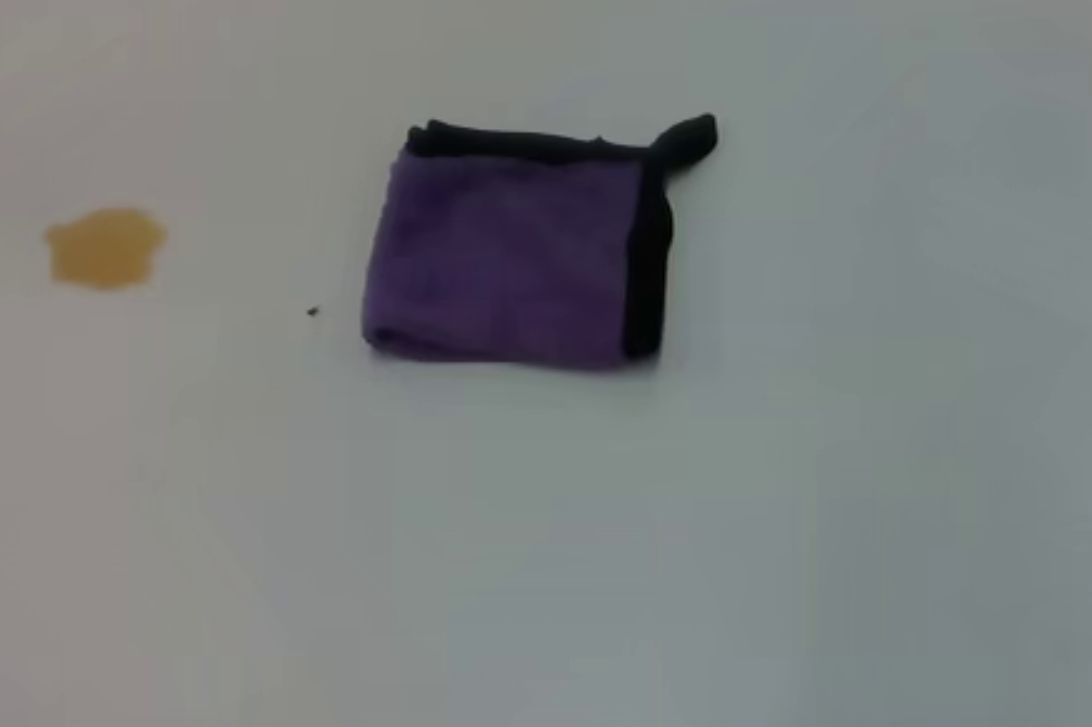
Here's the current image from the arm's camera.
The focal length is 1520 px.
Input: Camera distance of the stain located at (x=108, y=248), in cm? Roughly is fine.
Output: 60 cm
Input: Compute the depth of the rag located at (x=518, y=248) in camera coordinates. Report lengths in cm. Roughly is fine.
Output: 58 cm
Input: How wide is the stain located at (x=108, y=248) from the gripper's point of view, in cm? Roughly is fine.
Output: 4 cm
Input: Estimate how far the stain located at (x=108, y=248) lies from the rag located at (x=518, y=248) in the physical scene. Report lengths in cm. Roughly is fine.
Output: 16 cm
